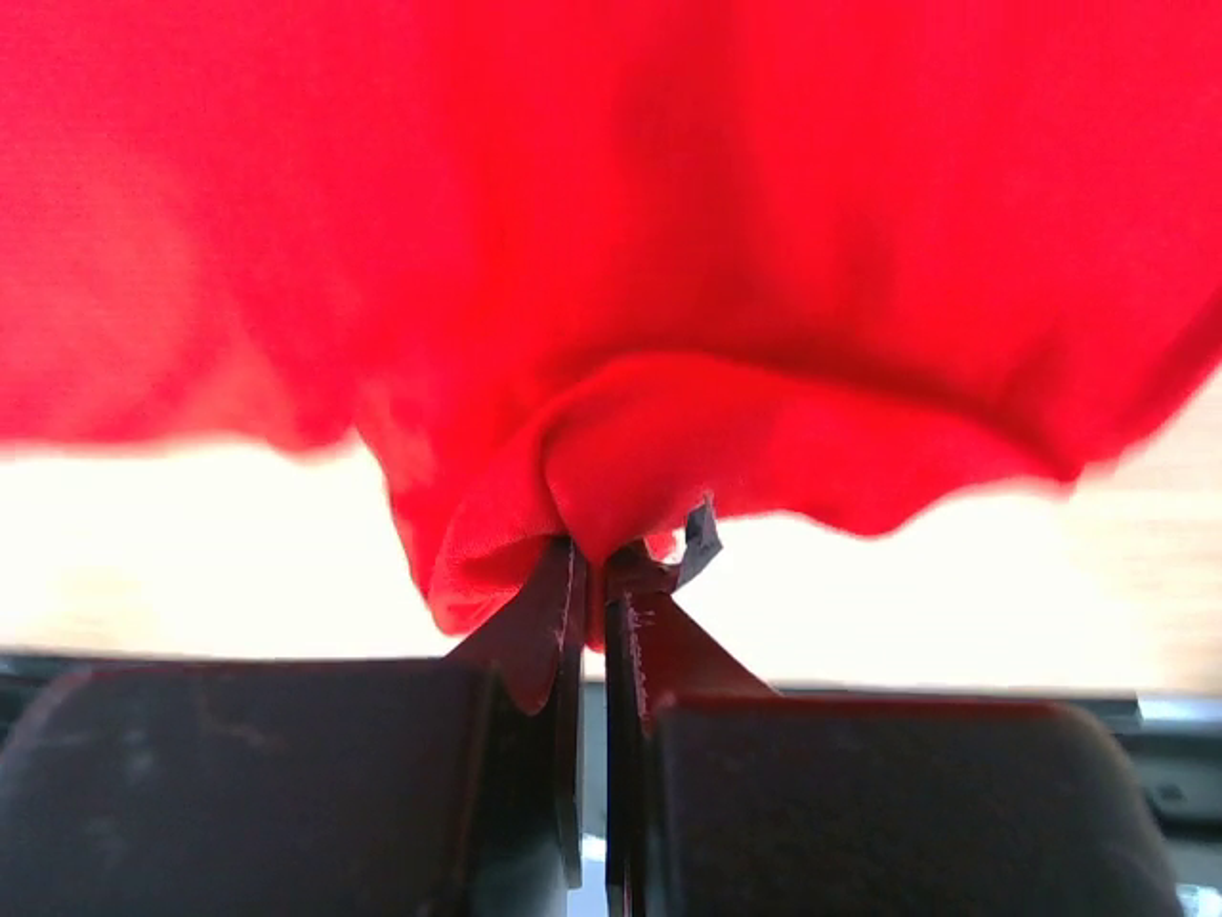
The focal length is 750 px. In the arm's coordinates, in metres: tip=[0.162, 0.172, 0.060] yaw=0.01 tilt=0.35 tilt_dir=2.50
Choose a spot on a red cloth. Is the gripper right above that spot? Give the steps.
Red cloth: at (837, 262)
Spot straight below the gripper: (658, 415)
Gap right in the picture ≈ 0.035 m
Gap up in the picture ≈ 0.046 m
Picture right, in the arm's axes = (cos(yaw), sin(yaw)) = (cos(0.01), sin(0.01)) = (1.000, 0.010)
Picture up, in the arm's axes = (-sin(yaw), cos(yaw)) = (-0.010, 1.000)
Move = gap right × picture right + gap up × picture up = 0.035 × (1.000, 0.010) + 0.046 × (-0.010, 1.000) = (0.035, 0.046) m
Goal = tip + move = (0.162, 0.172) + (0.035, 0.046) = (0.197, 0.218) m
Length of the move = √(0.035² + 0.046²) = 0.058 m
Lined up (within 0.02 m)? 0.058 ≥ 0.02, so no
